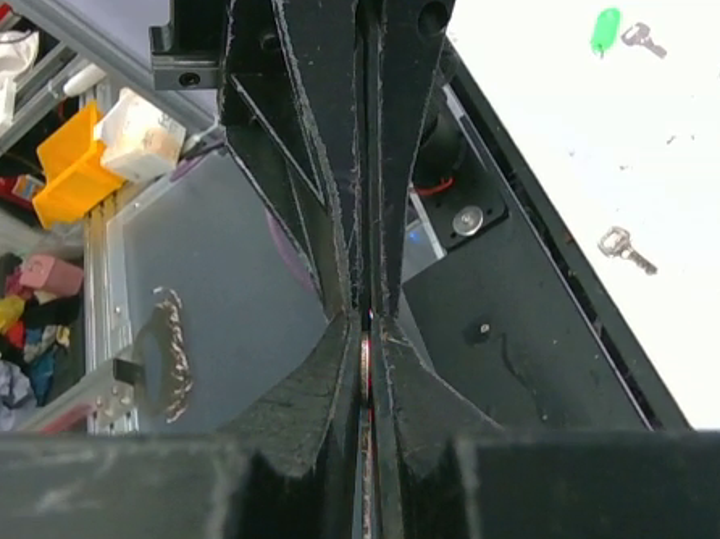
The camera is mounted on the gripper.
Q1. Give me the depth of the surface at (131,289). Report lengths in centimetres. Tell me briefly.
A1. Roughly 86.8 cm.

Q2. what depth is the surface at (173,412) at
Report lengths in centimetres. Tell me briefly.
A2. Roughly 72.5 cm from the viewpoint.

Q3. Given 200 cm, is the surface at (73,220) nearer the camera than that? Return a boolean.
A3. True

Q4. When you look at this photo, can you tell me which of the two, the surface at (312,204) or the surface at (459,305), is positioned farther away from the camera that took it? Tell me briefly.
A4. I think the surface at (459,305).

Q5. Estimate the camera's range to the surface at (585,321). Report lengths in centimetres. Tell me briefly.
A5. About 49.7 cm.

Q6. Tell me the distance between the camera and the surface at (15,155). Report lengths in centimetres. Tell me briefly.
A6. That's 135.3 cm.

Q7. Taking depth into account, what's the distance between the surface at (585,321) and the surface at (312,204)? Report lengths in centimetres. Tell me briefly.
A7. Somewhere around 38.5 cm.

